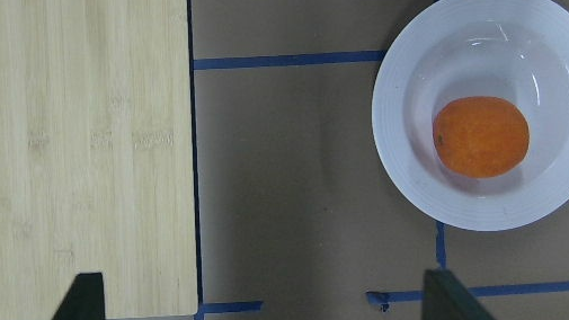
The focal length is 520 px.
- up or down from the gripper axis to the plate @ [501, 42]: up
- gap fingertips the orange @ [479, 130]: 35.5 centimeters
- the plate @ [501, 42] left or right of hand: right
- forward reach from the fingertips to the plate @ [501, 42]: 34.1 centimeters
